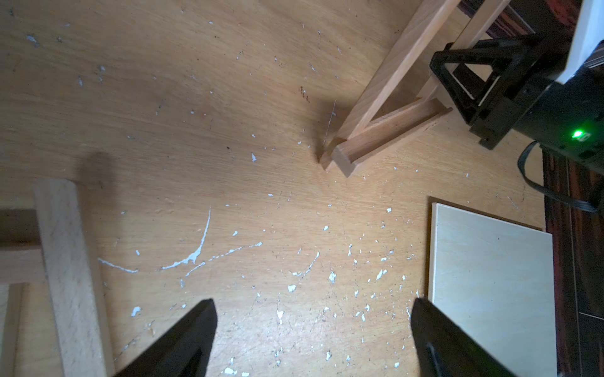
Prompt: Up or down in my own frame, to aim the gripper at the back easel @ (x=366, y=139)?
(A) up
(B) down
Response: A

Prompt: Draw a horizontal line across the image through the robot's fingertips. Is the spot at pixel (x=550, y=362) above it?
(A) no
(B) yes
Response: A

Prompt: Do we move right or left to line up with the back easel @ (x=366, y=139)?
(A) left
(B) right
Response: B

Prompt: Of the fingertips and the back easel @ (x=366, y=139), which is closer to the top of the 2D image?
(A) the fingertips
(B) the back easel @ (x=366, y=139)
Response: B

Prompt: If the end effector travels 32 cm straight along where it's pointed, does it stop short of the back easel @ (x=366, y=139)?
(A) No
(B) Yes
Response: A

